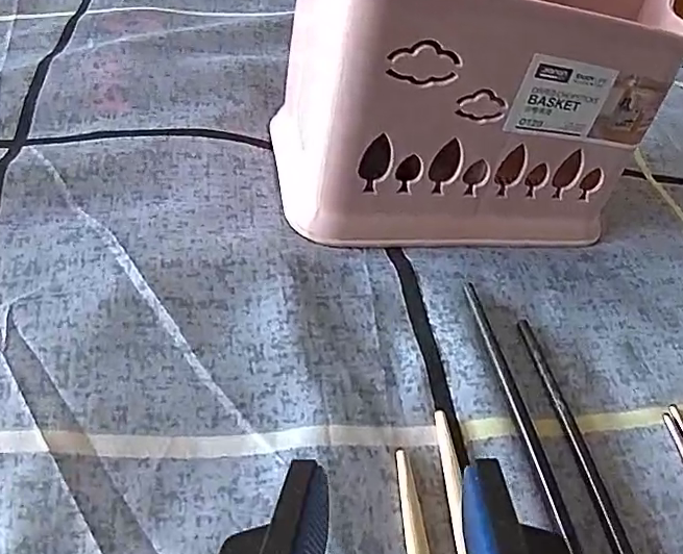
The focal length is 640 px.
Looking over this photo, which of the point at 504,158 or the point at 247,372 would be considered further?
the point at 504,158

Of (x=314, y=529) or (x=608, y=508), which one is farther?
(x=608, y=508)

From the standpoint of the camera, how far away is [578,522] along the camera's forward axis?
7.01 inches

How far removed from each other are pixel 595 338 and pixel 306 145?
13.6cm

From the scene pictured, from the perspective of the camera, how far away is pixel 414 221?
0.840 feet

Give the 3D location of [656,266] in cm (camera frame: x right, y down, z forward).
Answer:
(14.5, -0.6, 27.1)

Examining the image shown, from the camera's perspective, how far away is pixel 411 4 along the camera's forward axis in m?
0.186

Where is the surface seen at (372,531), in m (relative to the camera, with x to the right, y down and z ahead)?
(0.008, 0.070, 0.168)

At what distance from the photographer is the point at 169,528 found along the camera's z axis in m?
0.159

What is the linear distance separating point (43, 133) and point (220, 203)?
0.319 ft

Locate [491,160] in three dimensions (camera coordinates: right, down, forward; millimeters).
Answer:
(58, -46, 242)

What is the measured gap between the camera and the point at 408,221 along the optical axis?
0.837 ft

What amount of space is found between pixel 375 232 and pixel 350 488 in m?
0.111

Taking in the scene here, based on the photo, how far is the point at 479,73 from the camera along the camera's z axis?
21.0 centimetres

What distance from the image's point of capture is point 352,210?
0.814 feet

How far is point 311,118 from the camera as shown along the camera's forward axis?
0.234 meters

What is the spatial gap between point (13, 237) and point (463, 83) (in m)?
0.175

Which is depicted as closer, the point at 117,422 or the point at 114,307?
the point at 117,422

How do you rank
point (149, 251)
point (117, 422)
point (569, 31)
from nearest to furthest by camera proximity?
1. point (117, 422)
2. point (569, 31)
3. point (149, 251)

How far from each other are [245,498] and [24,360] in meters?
0.084

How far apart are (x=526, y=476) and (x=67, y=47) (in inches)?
12.79

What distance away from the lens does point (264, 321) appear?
21.4cm

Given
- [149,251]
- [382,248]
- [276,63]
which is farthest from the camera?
[276,63]
